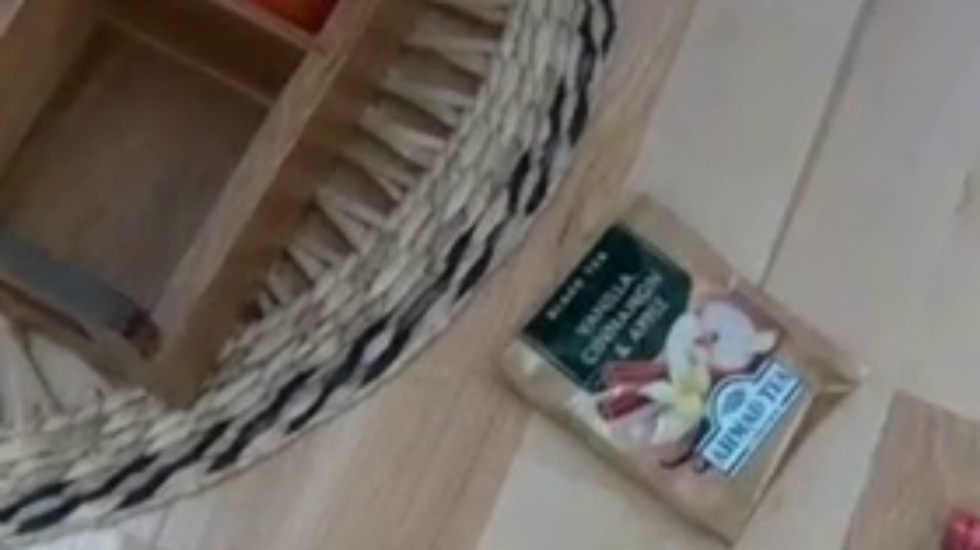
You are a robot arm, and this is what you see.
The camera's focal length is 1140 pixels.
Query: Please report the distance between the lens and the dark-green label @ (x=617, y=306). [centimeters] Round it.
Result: Looks like 30 cm.
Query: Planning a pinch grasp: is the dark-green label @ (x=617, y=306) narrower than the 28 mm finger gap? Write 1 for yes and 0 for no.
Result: 0
